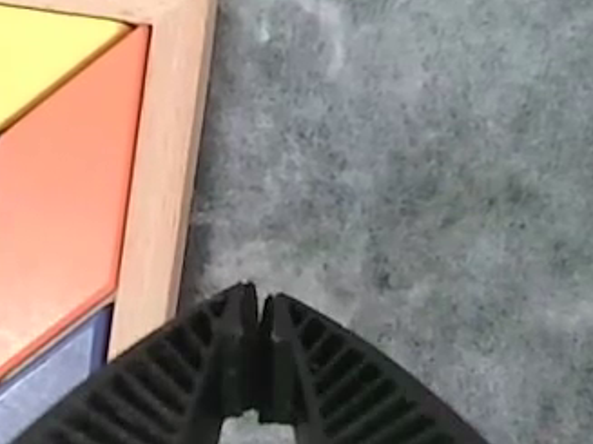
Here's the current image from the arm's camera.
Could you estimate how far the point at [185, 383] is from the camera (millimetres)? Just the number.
111
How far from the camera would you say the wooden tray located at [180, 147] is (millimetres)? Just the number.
147
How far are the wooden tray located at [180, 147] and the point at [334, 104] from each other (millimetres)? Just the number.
30
